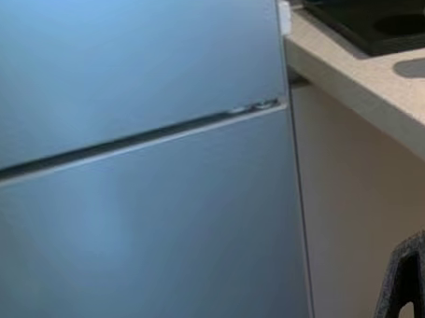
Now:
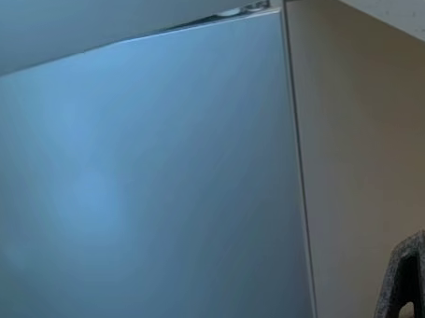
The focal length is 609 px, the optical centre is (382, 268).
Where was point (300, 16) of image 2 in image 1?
[305, 106]
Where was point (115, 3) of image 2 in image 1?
[139, 113]
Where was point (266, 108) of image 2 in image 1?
[273, 189]
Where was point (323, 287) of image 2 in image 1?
out of view
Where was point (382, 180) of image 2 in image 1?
[379, 236]
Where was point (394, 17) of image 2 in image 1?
[389, 128]
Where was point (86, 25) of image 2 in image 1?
[113, 133]
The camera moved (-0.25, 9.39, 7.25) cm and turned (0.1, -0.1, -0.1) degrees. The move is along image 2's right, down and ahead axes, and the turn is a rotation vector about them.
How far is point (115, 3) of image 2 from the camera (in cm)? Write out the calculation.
Match in image 1: (139, 113)
Lens distortion: small
Corrected for the turn = (139, 113) rotated by (-0.1, 0.1, 0.1) degrees = (141, 114)
Shift in y = 114 - 3 = 111 px
Pixels from centre = 114 - 268 = -154 px
Depth = (focal length * move down - pixels from centre * move ahead) / shift = (609 * 9.39 - (-154) * 7.25) / 111 = (5718.51 - (-1116.5)) / 111 = 6835.01 / 111 = 61.6 cm
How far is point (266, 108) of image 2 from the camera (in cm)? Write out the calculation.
Match in image 1: (273, 189)
Lens distortion: small
Corrected for the turn = (273, 189) rotated by (-0.1, 0.1, 0.1) degrees = (274, 190)
Shift in y = 190 - 108 = 82 px
Pixels from centre = 190 - 268 = -78 px
Depth = (focal length * move down - pixels from centre * move ahead) / shift = (609 * 9.39 - (-78) * 7.25) / 82 = (5718.51 - (-565.5)) / 82 = 6284.01 / 82 = 76.6 cm
